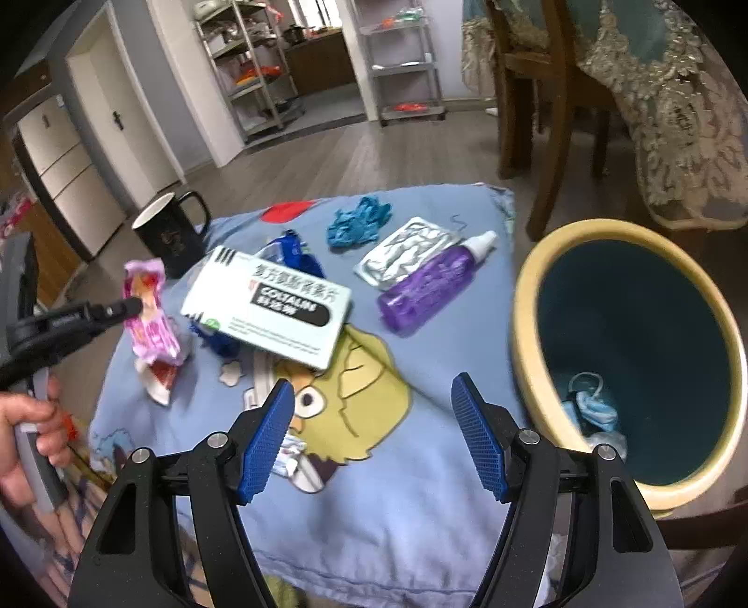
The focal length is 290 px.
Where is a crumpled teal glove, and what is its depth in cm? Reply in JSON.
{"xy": [358, 220], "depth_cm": 29.4}
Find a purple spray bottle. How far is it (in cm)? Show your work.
Location: (430, 285)
Endpoints: (428, 260), (453, 296)
Size in the image = √((453 - 428)² + (296 - 260)²) = 44 px
Real size ≈ 3.6 cm
Depth = focal length · real size / size in the image = 290 · 3.6 / 44 = 23.7 cm
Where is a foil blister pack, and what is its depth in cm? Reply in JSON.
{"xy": [407, 253], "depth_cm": 26.2}
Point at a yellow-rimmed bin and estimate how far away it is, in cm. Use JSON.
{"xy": [528, 290], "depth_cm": 18.5}
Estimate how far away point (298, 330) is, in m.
0.213
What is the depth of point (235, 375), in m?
0.240
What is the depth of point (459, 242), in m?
0.264
